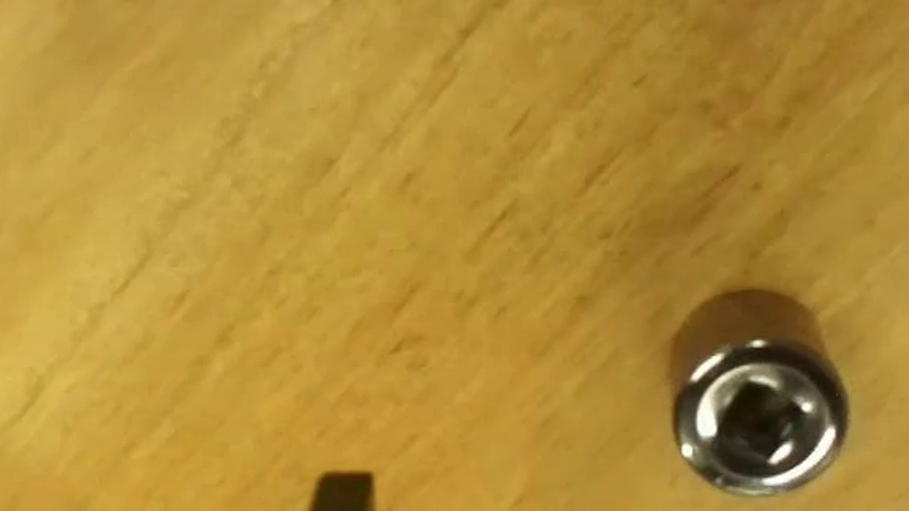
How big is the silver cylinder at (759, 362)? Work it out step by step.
Real size ≈ 3.5 cm
Opposite edges: (757, 289), (763, 495)
Size in the image = sqrt((763 - 757)^2 + (495 - 289)^2) = 206 px
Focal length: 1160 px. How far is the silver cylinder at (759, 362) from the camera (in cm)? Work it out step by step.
Depth = focal length * real size / size in the image = 1160 * 3.5 / 206 = 19.7 cm
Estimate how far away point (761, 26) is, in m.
0.18
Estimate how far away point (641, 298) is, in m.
0.20
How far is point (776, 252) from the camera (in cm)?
19.8
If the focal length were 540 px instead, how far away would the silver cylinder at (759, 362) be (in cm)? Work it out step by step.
Depth = focal length * real size / size in the image = 540 * 3.5 / 206 = 9.2 cm
